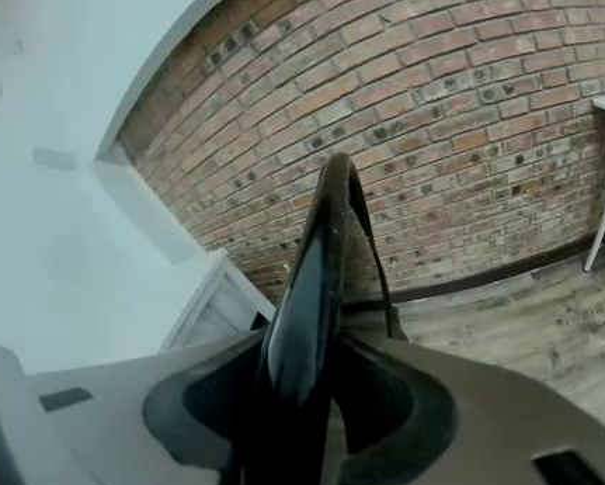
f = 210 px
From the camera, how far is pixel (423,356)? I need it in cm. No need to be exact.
roughly 7 centimetres
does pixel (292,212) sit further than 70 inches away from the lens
no
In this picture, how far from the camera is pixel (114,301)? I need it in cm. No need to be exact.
roughly 76 centimetres
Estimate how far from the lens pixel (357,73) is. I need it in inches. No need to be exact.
roughly 18 inches
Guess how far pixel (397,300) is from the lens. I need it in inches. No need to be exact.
roughly 40 inches
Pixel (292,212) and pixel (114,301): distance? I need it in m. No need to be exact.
roughly 0.91 metres
